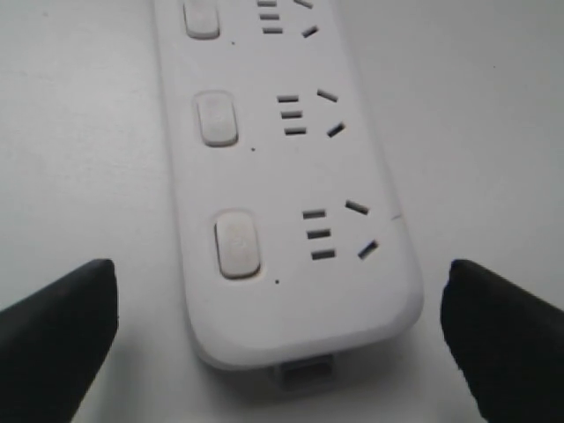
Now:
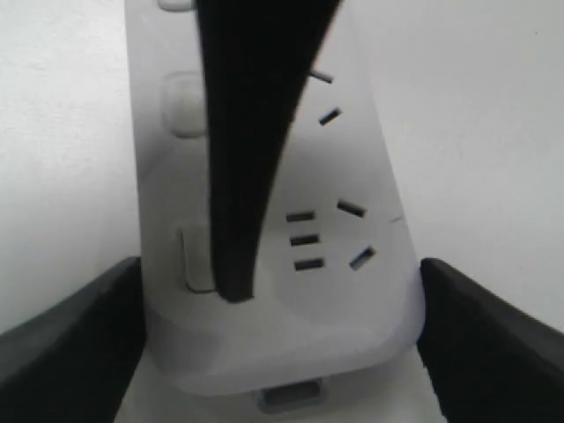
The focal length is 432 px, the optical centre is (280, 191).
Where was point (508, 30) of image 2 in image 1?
[470, 65]
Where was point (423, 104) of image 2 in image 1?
[395, 126]
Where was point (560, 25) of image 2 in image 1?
[518, 62]
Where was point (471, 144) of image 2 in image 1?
[436, 163]
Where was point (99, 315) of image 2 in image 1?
on the gripper
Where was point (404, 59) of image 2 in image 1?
[379, 87]
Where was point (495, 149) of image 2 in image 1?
[457, 167]
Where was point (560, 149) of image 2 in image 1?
[514, 169]
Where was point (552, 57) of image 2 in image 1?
[509, 90]
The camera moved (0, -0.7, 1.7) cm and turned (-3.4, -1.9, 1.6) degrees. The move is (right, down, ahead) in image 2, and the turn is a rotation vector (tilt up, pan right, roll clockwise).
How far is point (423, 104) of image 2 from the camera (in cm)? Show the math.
In image 1: (395, 126)
Lens distortion: small
Without the rotation = (395, 126) rotated by (3.4, 1.9, -1.6) degrees = (410, 95)
Parallax in x = 410 - 423 = -13 px
Pixels from centre = 410 - 280 = 130 px
Depth = (focal length * move right - pixels from centre * move ahead) / parallax = (432 * 0 - 130 * 1.7) / (-13) = (0 - 221) / (-13) = -221 / (-13) = 17.0 cm
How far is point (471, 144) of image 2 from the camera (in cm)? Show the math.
In image 1: (436, 163)
Lens distortion: small
Without the rotation = (436, 163) rotated by (3.4, 1.9, -1.6) degrees = (452, 132)
Parallax in x = 452 - 471 = -19 px
Pixels from centre = 452 - 280 = 172 px
Depth = (focal length * move right - pixels from centre * move ahead) / parallax = (432 * 0 - 172 * 1.7) / (-19) = (0 - 292.4) / (-19) = -292.4 / (-19) = 15.4 cm
